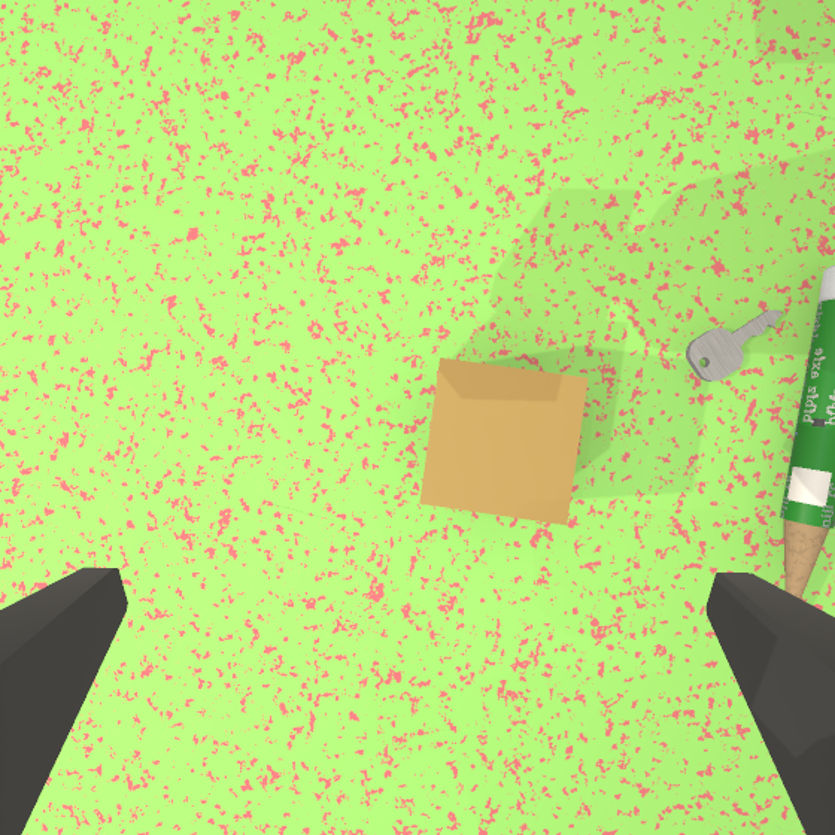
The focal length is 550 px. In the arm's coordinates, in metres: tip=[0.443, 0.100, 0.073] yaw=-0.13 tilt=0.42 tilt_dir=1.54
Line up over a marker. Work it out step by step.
Marker: pixel (813, 452)
Spot straight below the gripper: (429, 496)
Error right in the image ≈ 0.139 m
Error up in the image ≈ 0.013 m
Image right, in the arm's axes = (cos(yaw), sin(yaw)) = (cos(-0.13), sin(-0.13)) = (0.992, -0.130)
Image up, in the arm's axes = (-sin(yaw), cos(yaw)) = (0.130, 0.992)
Move = error right * image right + error up * image up = 0.139 * (0.992, -0.130) + 0.013 * (0.130, 0.992) = (0.140, -0.005) m
New position = tip + move = (0.443, 0.100) + (0.140, -0.005) = (0.583, 0.095) m
Length of the move = sqrt(0.140^2 + (-0.005)^2) = 0.140 m
Lined up before moving (within 0.02 m)? 0.140 >= 0.02, so no
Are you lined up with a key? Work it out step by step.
Key: pixel (725, 348)
Spot straight below the gripper: (429, 496)
Error right in the image ≈ 0.113 m
Error up in the image ≈ 0.052 m
Image right, in the arm's axes = (cos(yaw), sin(yaw)) = (cos(-0.13), sin(-0.13)) = (0.992, -0.130)
Image up, in the arm's axes = (-sin(yaw), cos(yaw)) = (0.130, 0.992)
Move = error right * image right + error up * image up = 0.113 * (0.992, -0.130) + 0.052 * (0.130, 0.992) = (0.119, 0.037) m
New position = tip + move = (0.443, 0.100) + (0.119, 0.037) = (0.562, 0.137) m
Length of the move = sqrt(0.119^2 + 0.037^2) = 0.125 m
Lined up (within 0.02 m)? 0.125 >= 0.02, so no
